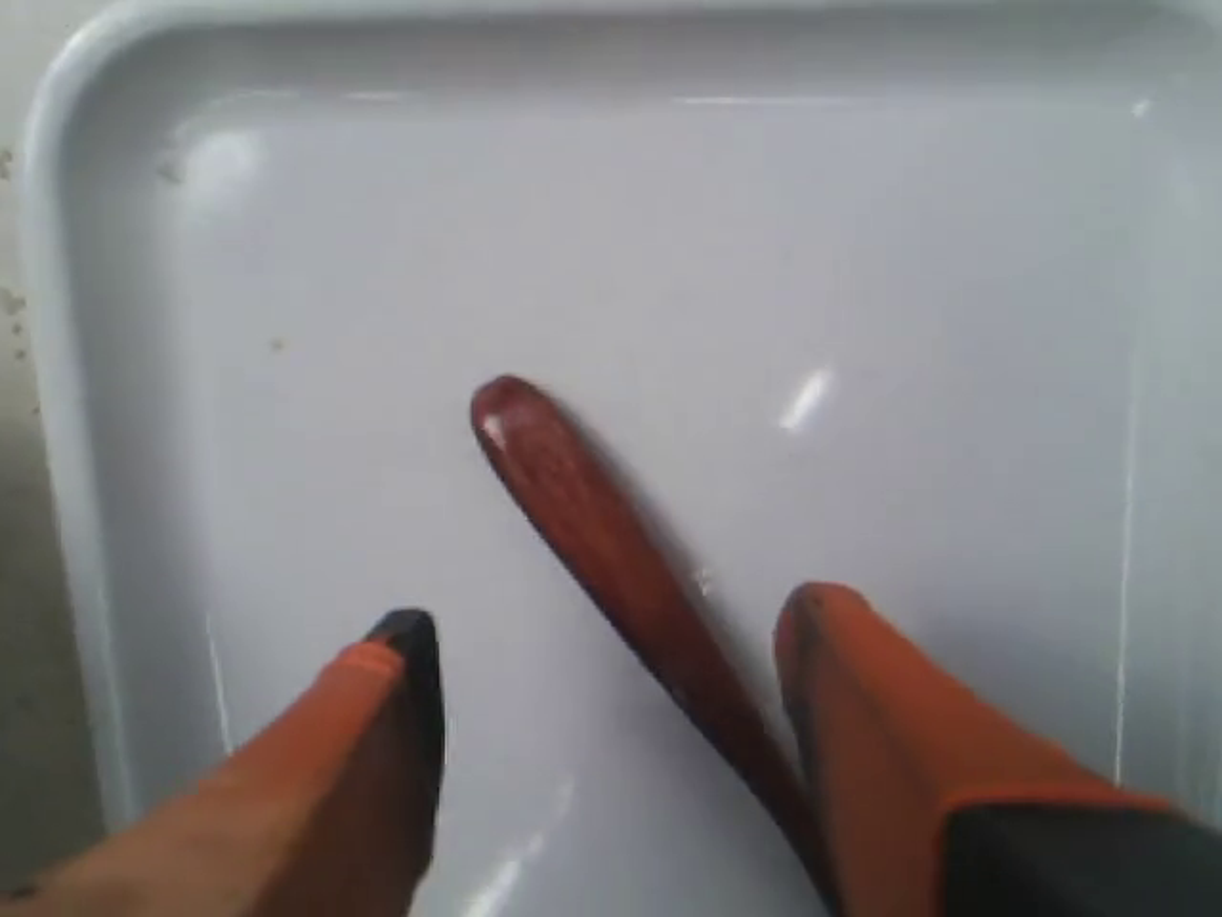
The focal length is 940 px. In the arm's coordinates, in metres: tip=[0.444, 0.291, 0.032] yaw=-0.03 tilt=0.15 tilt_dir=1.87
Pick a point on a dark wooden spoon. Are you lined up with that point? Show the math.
Dark wooden spoon: pixel (537, 449)
Where the gripper would land: (624, 590)
Offset right in the image ≈ -0.015 m
Offset up in the image ≈ 0.022 m
Image right, in the arm's axes = (cos(yaw), sin(yaw)) = (cos(-0.03), sin(-0.03)) = (1.000, -0.030)
Image up, in the arm's axes = (-sin(yaw), cos(yaw)) = (0.030, 1.000)
Move = offset right × image right + offset up × image up = -0.015 × (1.000, -0.030) + 0.022 × (0.030, 1.000) = (-0.014, 0.022) m
Goal = tip + move = (0.444, 0.291) + (-0.014, 0.022) = (0.430, 0.313) m
Length of the move = √((-0.014)² + 0.022²) = 0.026 m
Lined up (within 0.02 m)? 0.026 ≥ 0.02, so no
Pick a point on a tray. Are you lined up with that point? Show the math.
Tray: pixel (867, 268)
Where the gripper would land: (624, 590)
Offset right in the image ≈ 0.036 m
Offset up in the image ≈ 0.051 m
Image right, in the arm's axes = (cos(yaw), sin(yaw)) = (cos(-0.03), sin(-0.03)) = (1.000, -0.030)
Image up, in the arm's axes = (-sin(yaw), cos(yaw)) = (0.030, 1.000)
Move = offset right × image right + offset up × image up = 0.036 × (1.000, -0.030) + 0.051 × (0.030, 1.000) = (0.038, 0.050) m
Goal = tip + move = (0.444, 0.291) + (0.038, 0.050) = (0.482, 0.341) m
Length of the move = √(0.038² + 0.050²) = 0.063 m
Lined up (within 0.02 m)? 0.063 ≥ 0.02, so no
